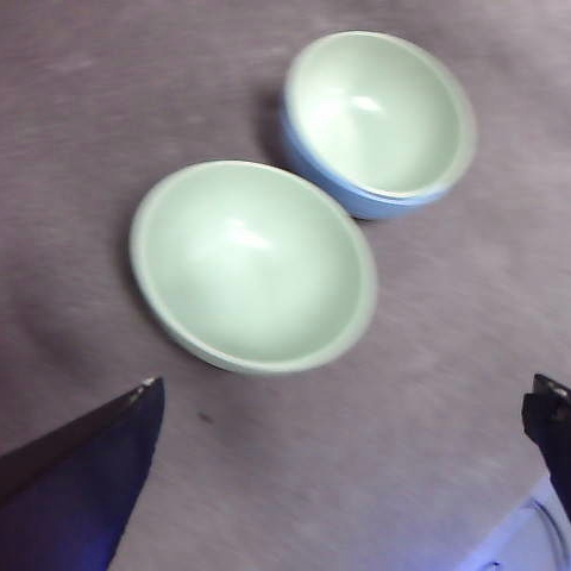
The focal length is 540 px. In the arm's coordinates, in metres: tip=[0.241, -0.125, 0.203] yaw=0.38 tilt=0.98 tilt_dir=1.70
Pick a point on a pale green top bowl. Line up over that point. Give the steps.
Pale green top bowl: at (256, 270)
Going straight down, the gripper lands at: (219, 527)
Error right in the picture ≈ 0.002 m
Error up in the picture ≈ 0.159 m
Picture right, in the arm's axes = (cos(yaw), sin(yaw)) = (cos(0.38), sin(0.38)) = (0.929, 0.371)
Picture up, in the arm's axes = (-sin(yaw), cos(yaw)) = (-0.371, 0.929)
Move = error right * picture right + error up * picture up = 0.002 * (0.929, 0.371) + 0.159 * (-0.371, 0.929) = (-0.057, 0.148) m
Goal = tip + move = (0.241, -0.125) + (-0.057, 0.148) = (0.184, 0.023) m
Length of the move = sqrt((-0.057)^2 + 0.148^2) = 0.159 m
Already lined up (within 0.02 m)? 0.159 >= 0.02, so no
